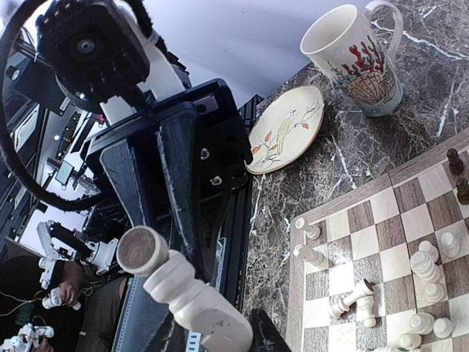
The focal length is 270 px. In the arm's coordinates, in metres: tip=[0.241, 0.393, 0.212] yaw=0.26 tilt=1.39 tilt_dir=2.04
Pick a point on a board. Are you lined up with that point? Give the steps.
Board: at (373, 228)
Spot straight below the gripper: (370, 348)
Error right in the picture ≈ 0.039 m
Error up in the picture ≈ 0.110 m
Picture right, in the arm's axes = (cos(yaw), sin(yaw)) = (cos(0.26), sin(0.26)) = (0.966, 0.257)
Picture up, in the arm's axes = (-sin(yaw), cos(yaw)) = (-0.257, 0.966)
Move = error right * picture right + error up * picture up = 0.039 * (0.966, 0.257) + 0.110 * (-0.257, 0.966) = (0.009, 0.116) m
New position = tip + move = (0.241, 0.393) + (0.009, 0.116) = (0.250, 0.509) m
Length of the move = sqrt(0.009^2 + 0.116^2) = 0.116 m
Lined up (within 0.02 m)? 0.116 >= 0.02, so no
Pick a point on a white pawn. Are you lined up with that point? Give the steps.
White pawn: at (311, 231)
Spot straight below the gripper: (370, 348)
Error right in the picture ≈ -0.026 m
Error up in the picture ≈ 0.144 m
Picture right, in the arm's axes = (cos(yaw), sin(yaw)) = (cos(0.26), sin(0.26)) = (0.966, 0.257)
Picture up, in the arm's axes = (-sin(yaw), cos(yaw)) = (-0.257, 0.966)
Move = error right * picture right + error up * picture up = -0.026 * (0.966, 0.257) + 0.144 * (-0.257, 0.966) = (-0.062, 0.132) m
New position = tip + move = (0.241, 0.393) + (-0.062, 0.132) = (0.179, 0.525) m
Length of the move = sqrt((-0.062)^2 + 0.132^2) = 0.146 m
Lined up (within 0.02 m)? 0.146 >= 0.02, so no
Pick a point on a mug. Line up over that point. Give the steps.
Mug: at (341, 44)
Spot straight below the gripper: (370, 348)
Error right in the picture ≈ 0.135 m, ignoring height (the point only appears left of the landing spot because of the viewpoint)
Error up in the picture ≈ 0.246 m
Picture right, in the arm's axes = (cos(yaw), sin(yaw)) = (cos(0.26), sin(0.26)) = (0.966, 0.257)
Picture up, in the arm's axes = (-sin(yaw), cos(yaw)) = (-0.257, 0.966)
Move = error right * picture right + error up * picture up = 0.135 * (0.966, 0.257) + 0.246 * (-0.257, 0.966) = (0.067, 0.272) m
New position = tip + move = (0.241, 0.393) + (0.067, 0.272) = (0.308, 0.665) m
Length of the move = sqrt(0.067^2 + 0.272^2) = 0.280 m
Already lined up (within 0.02 m)? 0.280 >= 0.02, so no
